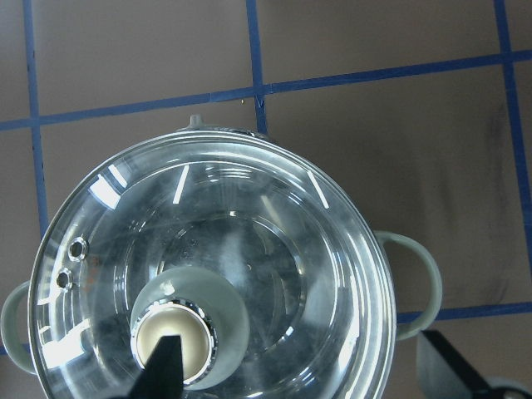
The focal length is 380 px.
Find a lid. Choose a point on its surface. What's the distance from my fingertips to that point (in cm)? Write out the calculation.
Where the fingertips would meet: pixel (297, 341), depth ≈ 16.0 cm
Lid: pixel (213, 214), depth ≈ 32.5 cm
Ahead = object depth - fingertip depth = 32.5 - 16.0 = 16.5 cm
Right of the fingertips ≈ -6.0 cm
Down from the fingertips ≈ -4.6 cm
Total distance = √(ahead² + right² + down²) = √(16.5² + (-6.0)² + (-4.6)²) = 18.1 cm
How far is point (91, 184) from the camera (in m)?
0.261
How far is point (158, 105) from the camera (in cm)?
39.8
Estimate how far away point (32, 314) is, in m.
0.261
